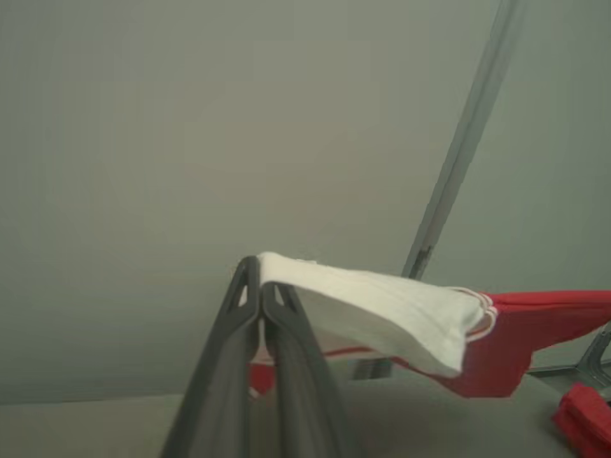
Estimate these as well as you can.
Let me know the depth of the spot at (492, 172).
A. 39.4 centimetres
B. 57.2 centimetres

B. 57.2 centimetres

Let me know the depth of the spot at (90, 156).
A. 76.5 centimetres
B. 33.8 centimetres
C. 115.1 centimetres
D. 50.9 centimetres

B. 33.8 centimetres

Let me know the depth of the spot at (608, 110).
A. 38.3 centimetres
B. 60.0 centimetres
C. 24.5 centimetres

B. 60.0 centimetres

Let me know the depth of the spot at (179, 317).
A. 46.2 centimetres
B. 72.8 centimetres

A. 46.2 centimetres

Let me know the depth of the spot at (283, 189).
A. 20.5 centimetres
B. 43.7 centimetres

B. 43.7 centimetres

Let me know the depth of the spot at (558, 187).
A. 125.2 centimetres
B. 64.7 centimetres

B. 64.7 centimetres

